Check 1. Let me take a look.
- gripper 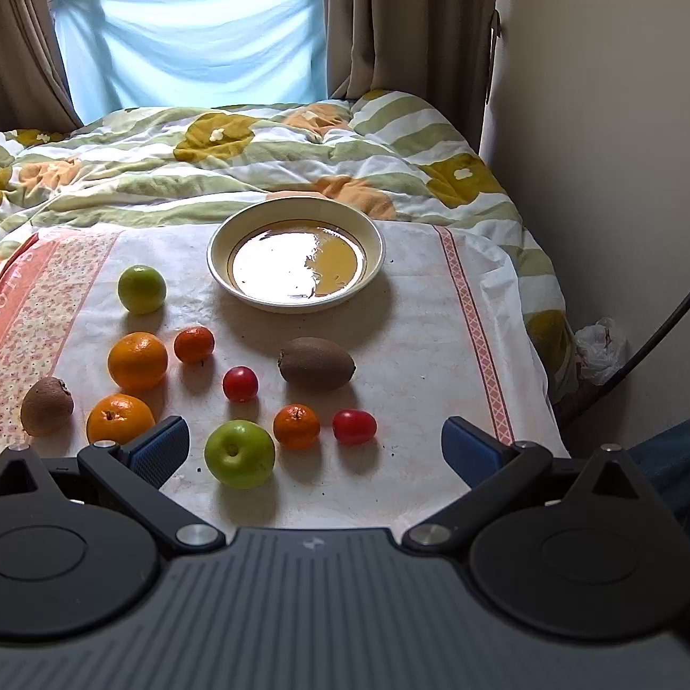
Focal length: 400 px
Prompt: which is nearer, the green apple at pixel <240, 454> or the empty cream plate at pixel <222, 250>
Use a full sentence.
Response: In the comparison between the green apple at pixel <240, 454> and the empty cream plate at pixel <222, 250>, the closer to the camera is the green apple.

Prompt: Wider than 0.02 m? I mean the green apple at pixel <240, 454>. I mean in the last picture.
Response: yes

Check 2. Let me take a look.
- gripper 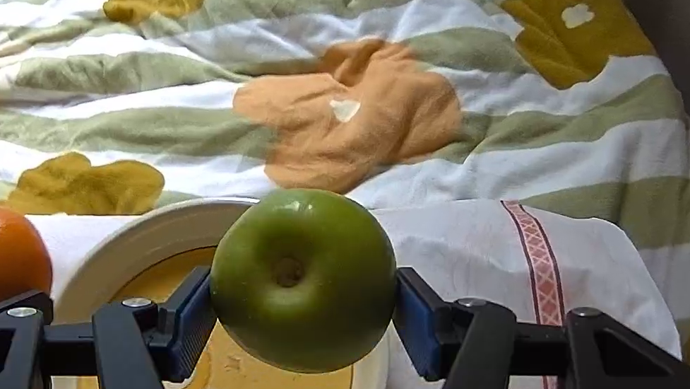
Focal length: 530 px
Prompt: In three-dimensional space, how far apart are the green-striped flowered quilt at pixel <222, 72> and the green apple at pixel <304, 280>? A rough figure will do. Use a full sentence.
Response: As the crow flies, the green-striped flowered quilt at pixel <222, 72> to the green apple at pixel <304, 280> is 0.65 m.

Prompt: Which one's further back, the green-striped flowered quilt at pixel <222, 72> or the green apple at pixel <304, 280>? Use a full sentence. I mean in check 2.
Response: Ranking the green-striped flowered quilt at pixel <222, 72> and the green apple at pixel <304, 280> by depth, the farther comes out as the green-striped flowered quilt.

